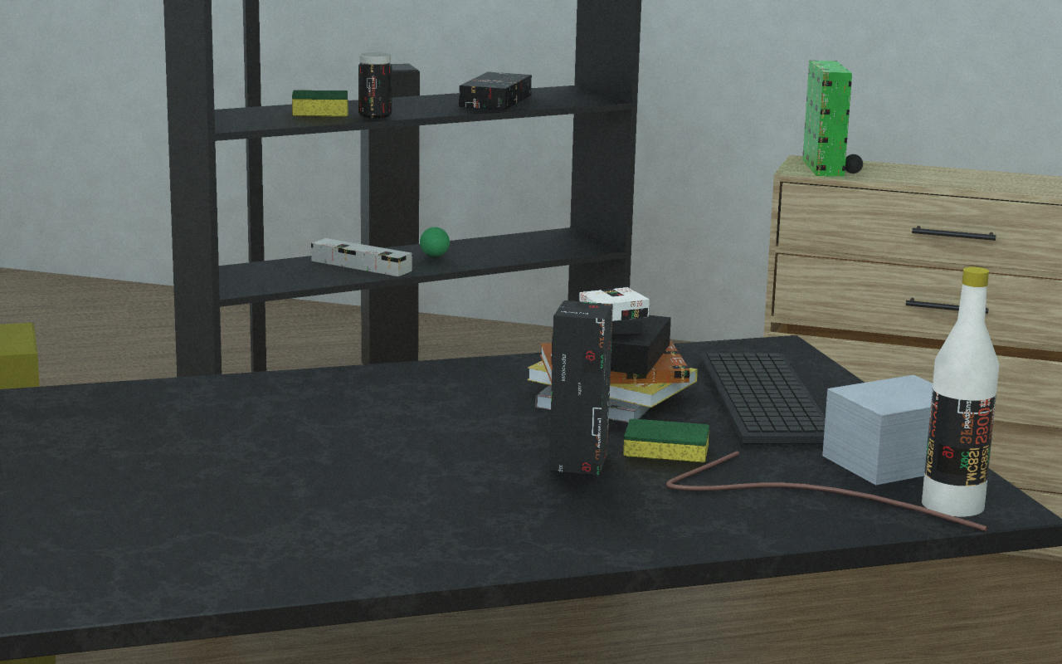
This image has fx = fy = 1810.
Seen from the camera, the bottle @ (962, 408) lies at a depth of 2.17 meters.
Seen from the camera, the box @ (621, 301) lies at a depth of 2.55 meters.
Seen from the camera, the surface at (619, 590) lies at a depth of 2.05 meters.
Seen from the camera, the surface at (962, 295) lies at a depth of 2.17 meters.
